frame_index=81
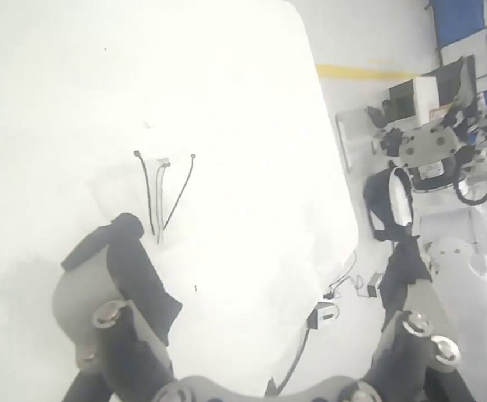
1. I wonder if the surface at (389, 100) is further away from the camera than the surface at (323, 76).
Yes.
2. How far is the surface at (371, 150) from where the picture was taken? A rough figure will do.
2.52 meters.
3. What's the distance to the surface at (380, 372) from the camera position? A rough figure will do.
0.06 meters.
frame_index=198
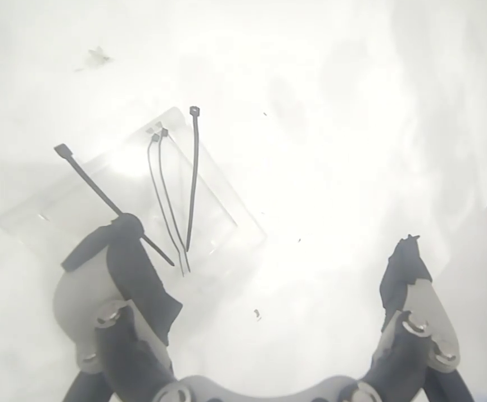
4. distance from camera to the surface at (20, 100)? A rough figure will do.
0.15 meters.
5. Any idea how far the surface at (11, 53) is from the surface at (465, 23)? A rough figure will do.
0.44 meters.
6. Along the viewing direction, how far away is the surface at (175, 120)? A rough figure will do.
0.18 meters.
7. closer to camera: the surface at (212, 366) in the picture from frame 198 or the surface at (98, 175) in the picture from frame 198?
The surface at (98, 175) in the picture from frame 198.
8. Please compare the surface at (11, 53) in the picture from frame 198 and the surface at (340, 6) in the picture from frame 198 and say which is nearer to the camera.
The surface at (11, 53) in the picture from frame 198.
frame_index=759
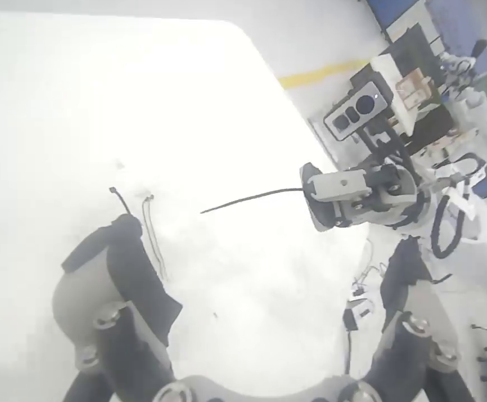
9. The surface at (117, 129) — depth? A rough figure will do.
0.34 meters.
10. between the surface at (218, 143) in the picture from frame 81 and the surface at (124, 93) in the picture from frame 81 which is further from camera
The surface at (218, 143) in the picture from frame 81.
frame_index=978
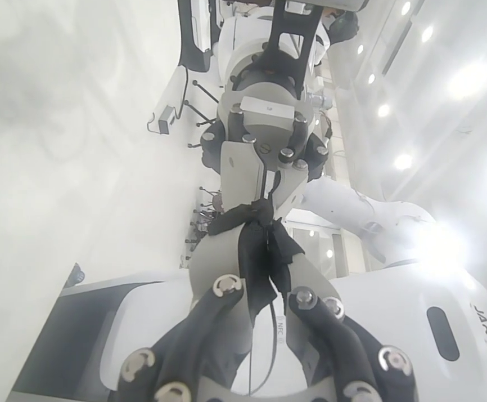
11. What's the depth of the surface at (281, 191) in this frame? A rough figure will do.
0.14 meters.
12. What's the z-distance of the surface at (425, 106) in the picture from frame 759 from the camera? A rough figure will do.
2.03 meters.
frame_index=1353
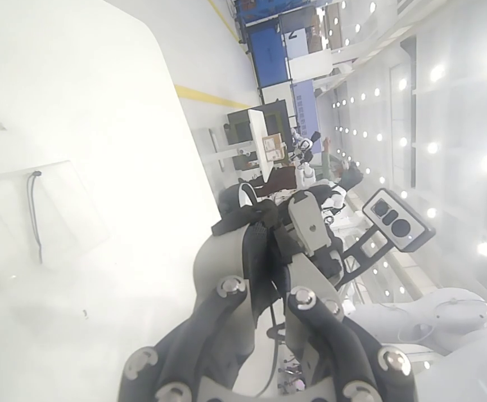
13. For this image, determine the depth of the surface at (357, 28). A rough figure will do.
6.10 meters.
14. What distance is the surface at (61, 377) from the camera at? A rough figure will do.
0.26 meters.
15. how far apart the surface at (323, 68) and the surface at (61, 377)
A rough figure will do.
7.11 meters.
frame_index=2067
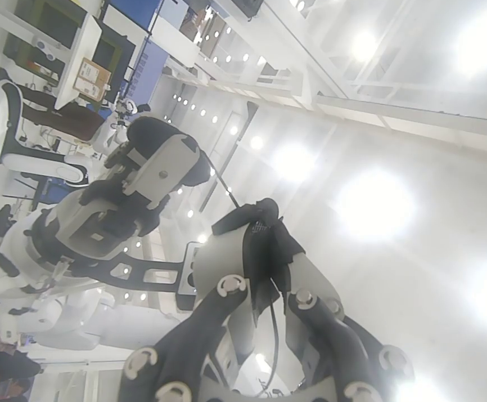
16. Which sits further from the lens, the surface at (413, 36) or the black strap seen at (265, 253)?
The surface at (413, 36).
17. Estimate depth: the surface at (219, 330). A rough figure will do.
0.08 meters.
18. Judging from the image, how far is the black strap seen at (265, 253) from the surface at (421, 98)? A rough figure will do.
4.88 meters.
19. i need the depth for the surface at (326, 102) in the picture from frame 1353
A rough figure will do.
6.51 meters.
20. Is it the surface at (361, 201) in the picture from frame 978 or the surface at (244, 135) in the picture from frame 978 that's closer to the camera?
The surface at (244, 135) in the picture from frame 978.
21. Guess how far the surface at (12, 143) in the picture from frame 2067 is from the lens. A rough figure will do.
2.18 meters.
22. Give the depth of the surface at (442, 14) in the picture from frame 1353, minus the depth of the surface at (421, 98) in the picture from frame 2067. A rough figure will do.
0.76 meters.
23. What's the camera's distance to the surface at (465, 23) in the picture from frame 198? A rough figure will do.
0.30 meters.
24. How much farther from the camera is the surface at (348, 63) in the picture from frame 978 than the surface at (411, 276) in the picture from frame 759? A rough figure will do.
5.97 meters.
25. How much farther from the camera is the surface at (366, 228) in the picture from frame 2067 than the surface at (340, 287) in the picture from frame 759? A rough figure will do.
3.45 meters.
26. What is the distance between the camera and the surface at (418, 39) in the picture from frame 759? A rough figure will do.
2.40 meters.
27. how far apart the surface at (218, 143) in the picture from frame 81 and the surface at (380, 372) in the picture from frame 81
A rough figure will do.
0.37 meters.
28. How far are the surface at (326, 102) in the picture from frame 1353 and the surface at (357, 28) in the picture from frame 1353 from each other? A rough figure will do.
1.63 meters.
